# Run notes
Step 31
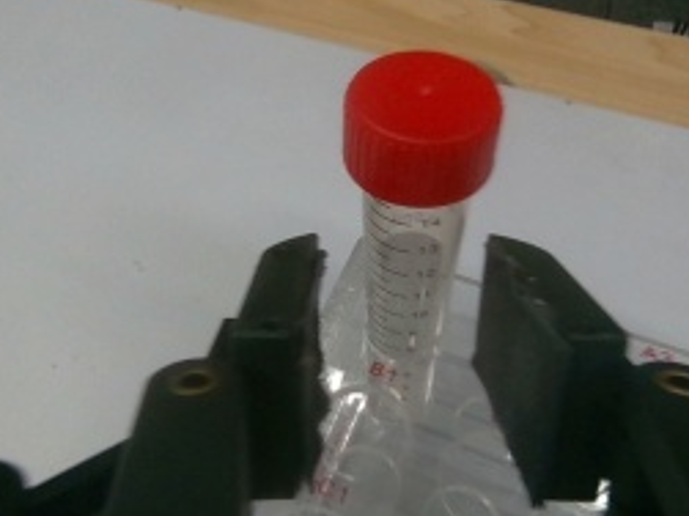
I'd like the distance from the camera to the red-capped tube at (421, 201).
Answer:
3.1 inches
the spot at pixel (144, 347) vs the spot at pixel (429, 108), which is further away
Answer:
The spot at pixel (144, 347)
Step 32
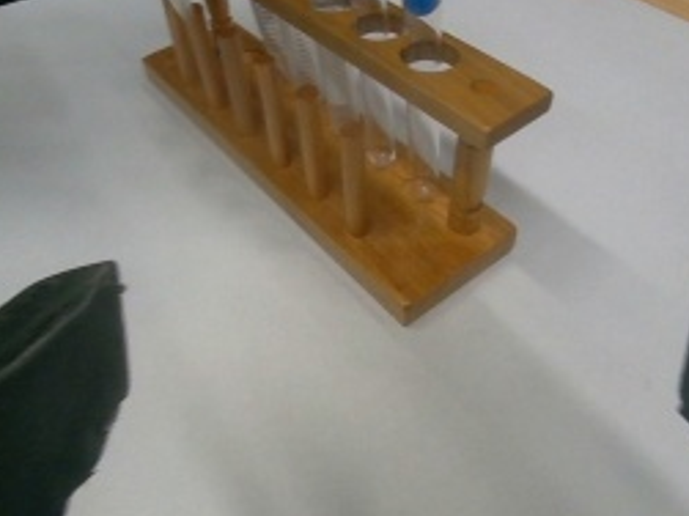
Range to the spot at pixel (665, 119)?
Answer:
13.0 inches
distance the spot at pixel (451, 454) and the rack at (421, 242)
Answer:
3.5 inches
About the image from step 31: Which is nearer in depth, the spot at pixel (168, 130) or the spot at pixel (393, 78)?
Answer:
The spot at pixel (393, 78)
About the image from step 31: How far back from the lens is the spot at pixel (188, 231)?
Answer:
8.9 inches
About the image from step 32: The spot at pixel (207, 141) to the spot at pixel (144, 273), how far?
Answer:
3.8 inches
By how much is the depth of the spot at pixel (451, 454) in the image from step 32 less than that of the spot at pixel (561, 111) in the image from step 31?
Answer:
1.7 inches
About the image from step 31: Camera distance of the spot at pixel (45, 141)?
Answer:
10.1 inches
